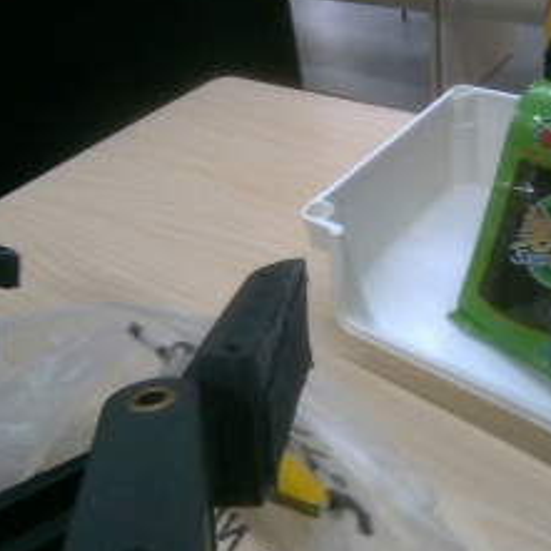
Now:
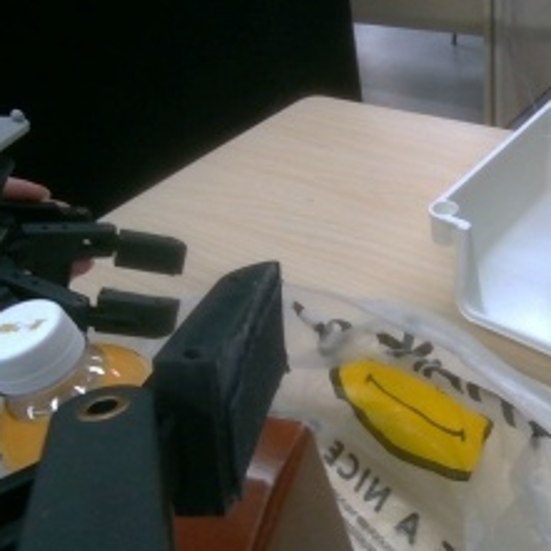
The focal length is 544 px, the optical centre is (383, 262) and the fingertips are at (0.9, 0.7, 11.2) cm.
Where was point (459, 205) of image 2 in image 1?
[336, 206]
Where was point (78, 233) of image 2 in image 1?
out of view
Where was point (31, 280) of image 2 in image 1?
out of view
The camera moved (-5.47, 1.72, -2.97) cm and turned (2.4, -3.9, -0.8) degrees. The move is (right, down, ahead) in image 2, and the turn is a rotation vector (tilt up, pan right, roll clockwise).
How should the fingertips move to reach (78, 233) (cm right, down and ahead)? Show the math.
Same point in image 1: out of view, so can't triangulate
Estimated depth ≈ 30.9 cm
Right of the camera ≈ -17.5 cm
Down from the camera ≈ -1.7 cm
Offset = (right, down, depth) − fingertips = (-17.5, -1.7, 30.9) − (0.9, 0.7, 11.2) = (-18.4, -2.4, 19.7) cm
Would closing now pinch that exact spot? no
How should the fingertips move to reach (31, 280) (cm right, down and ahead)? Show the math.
Same point in image 1: out of view, so can't triangulate
Estimated depth ≈ 26.3 cm
Right of the camera ≈ -17.2 cm
Down from the camera ≈ 0.9 cm
Offset = (right, down, depth) − fingertips = (-17.2, 0.9, 26.3) − (0.9, 0.7, 11.2) = (-18.1, 0.2, 15.1) cm
Would closing now pinch that exact spot? no
